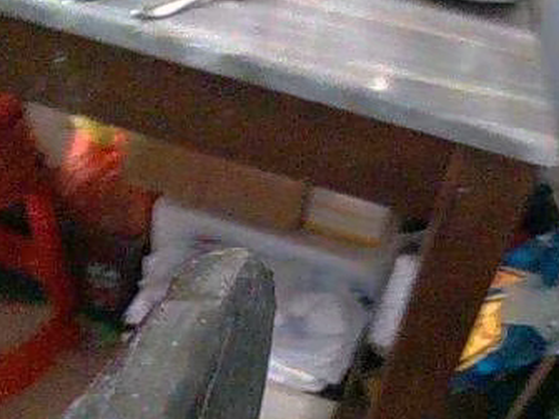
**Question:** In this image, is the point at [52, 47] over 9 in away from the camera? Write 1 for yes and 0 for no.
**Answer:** 1

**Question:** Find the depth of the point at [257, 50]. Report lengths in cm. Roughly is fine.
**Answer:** 50

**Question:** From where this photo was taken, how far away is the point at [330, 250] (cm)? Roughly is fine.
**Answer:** 108

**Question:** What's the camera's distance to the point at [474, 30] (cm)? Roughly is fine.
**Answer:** 71

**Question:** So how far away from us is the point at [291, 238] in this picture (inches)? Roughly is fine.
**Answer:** 43

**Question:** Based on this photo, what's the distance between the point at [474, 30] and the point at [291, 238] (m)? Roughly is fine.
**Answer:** 0.49

